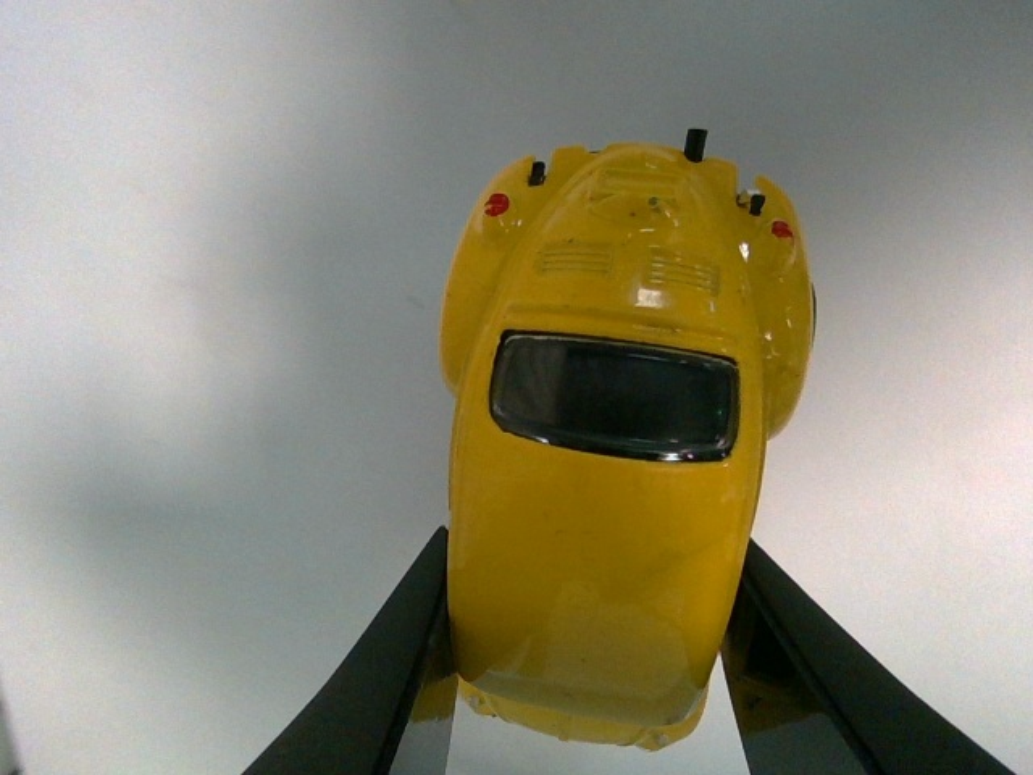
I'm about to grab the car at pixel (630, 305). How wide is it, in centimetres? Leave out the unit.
3.5
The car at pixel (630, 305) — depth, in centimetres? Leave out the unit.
6.9
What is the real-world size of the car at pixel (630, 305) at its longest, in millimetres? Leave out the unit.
77
